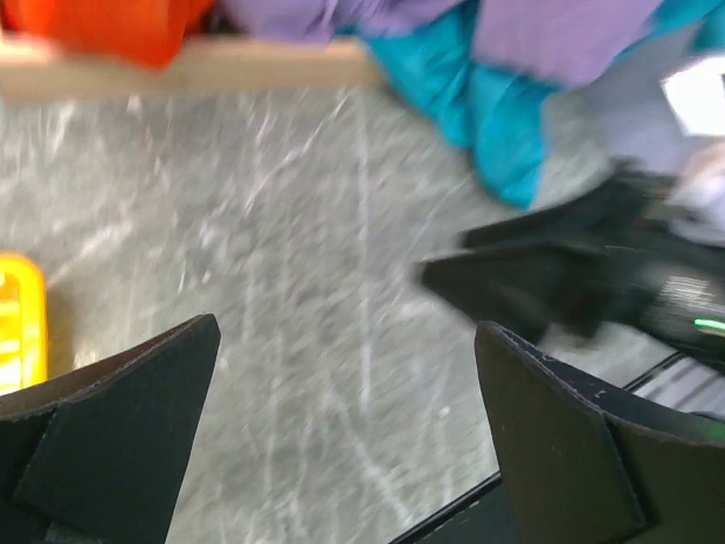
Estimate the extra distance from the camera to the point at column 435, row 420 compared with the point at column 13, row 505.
about 14.0 inches
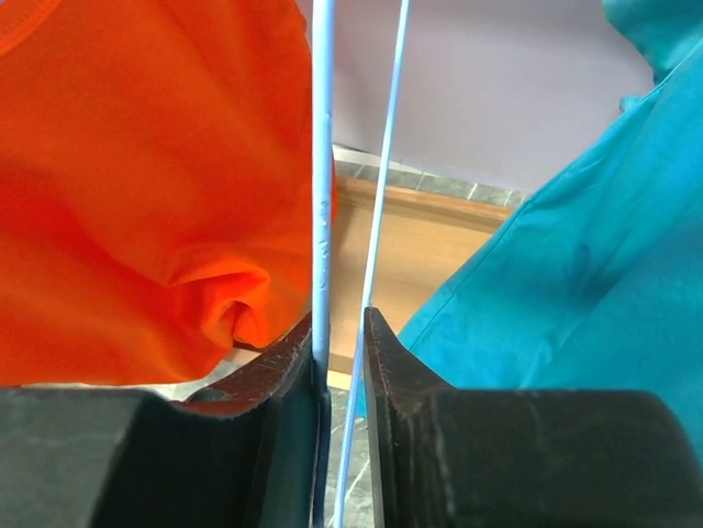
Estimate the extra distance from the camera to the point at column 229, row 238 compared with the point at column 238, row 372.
about 11.5 inches
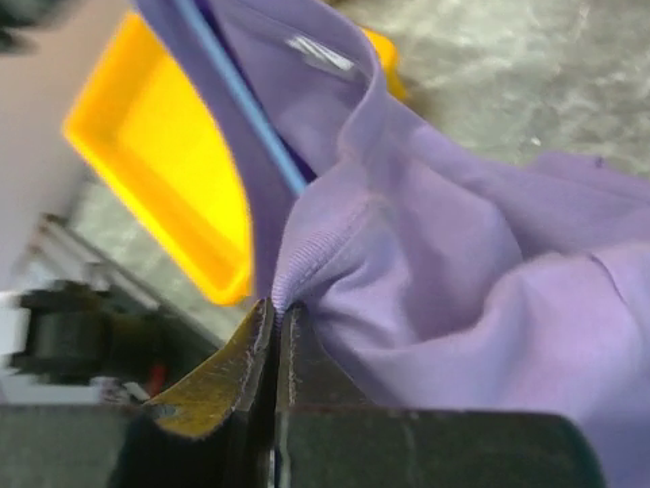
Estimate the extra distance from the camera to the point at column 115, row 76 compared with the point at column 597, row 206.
about 11.9 inches
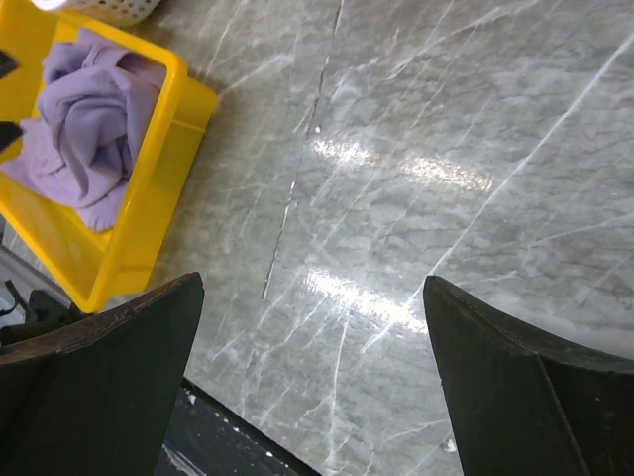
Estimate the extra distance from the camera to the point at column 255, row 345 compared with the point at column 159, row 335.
about 8.7 inches
